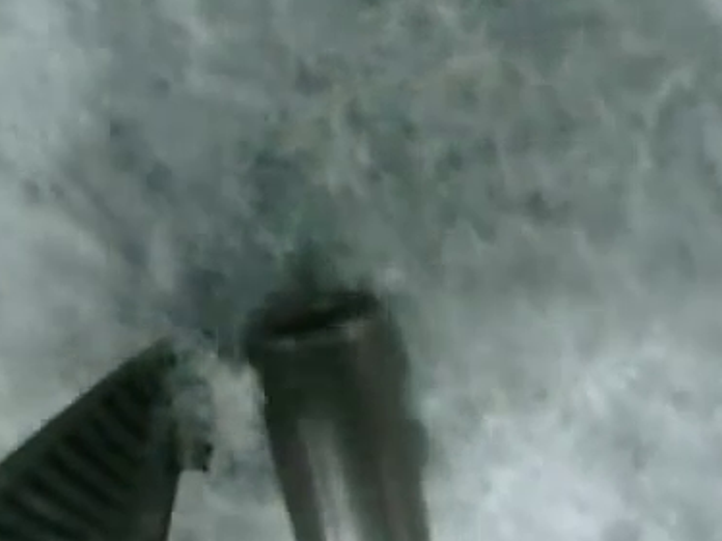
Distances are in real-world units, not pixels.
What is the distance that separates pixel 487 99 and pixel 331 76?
0.022 m

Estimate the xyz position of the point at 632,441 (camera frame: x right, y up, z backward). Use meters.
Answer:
(0.041, -0.026, -0.140)

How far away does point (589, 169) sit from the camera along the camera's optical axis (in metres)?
0.125

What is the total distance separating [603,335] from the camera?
0.134 meters

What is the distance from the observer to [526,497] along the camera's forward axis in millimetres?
141

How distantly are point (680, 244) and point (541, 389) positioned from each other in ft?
0.096

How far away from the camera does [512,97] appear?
0.394 feet

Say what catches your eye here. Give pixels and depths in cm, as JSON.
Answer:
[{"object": "short dark metal sleeve", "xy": [340, 437], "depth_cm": 12.1}]

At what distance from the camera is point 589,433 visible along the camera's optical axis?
5.47 inches

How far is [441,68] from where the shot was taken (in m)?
0.117

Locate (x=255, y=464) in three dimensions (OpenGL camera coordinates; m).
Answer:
(-0.016, -0.029, -0.133)

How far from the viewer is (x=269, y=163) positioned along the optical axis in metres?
0.118

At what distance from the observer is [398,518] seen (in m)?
0.128

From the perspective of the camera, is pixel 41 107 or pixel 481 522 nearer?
pixel 41 107

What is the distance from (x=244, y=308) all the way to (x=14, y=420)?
3.7cm
